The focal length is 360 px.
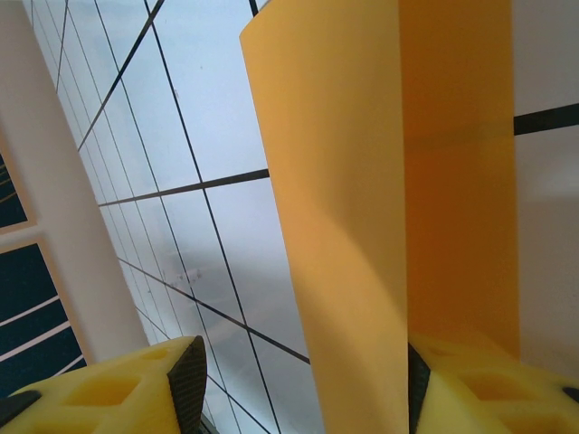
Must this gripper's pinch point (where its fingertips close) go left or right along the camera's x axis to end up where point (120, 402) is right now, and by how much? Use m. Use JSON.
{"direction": "left", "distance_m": 0.032}

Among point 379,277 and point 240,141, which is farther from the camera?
point 240,141

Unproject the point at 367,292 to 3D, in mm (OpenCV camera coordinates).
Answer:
(24, 21, 107)

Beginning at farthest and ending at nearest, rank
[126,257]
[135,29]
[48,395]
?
[126,257]
[135,29]
[48,395]

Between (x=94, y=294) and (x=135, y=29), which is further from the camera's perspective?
(x=94, y=294)

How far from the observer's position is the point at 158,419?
0.065 m

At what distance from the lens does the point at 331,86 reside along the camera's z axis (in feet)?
0.308

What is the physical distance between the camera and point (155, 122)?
0.255 m

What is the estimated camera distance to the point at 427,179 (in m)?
0.096

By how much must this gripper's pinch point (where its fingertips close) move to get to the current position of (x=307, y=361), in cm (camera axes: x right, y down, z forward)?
(0.7, 4.0, 9.5)

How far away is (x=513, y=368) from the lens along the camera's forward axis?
69mm

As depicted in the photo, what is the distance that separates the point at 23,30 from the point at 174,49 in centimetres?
64.5

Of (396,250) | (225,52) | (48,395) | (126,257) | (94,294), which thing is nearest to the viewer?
(48,395)

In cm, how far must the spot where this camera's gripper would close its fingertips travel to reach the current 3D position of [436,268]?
4.5

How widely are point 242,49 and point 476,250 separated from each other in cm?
11.1

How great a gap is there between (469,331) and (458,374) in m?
0.036

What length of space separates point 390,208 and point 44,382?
0.083 m

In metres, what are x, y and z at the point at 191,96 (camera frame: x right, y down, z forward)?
(-0.054, -0.069, 0.196)

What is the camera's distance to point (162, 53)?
0.209m

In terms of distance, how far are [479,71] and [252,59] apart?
8.1 centimetres

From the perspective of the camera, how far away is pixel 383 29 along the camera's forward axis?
0.075m

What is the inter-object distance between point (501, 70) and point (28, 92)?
30.68 inches

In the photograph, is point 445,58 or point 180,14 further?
point 180,14

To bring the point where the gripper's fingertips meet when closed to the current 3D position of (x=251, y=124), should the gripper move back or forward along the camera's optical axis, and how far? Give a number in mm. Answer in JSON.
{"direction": "forward", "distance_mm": 64}

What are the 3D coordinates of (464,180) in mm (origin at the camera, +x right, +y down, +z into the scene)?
(43, -10, 88)

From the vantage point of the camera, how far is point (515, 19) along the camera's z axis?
0.070 m

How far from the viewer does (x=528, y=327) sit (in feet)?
0.287
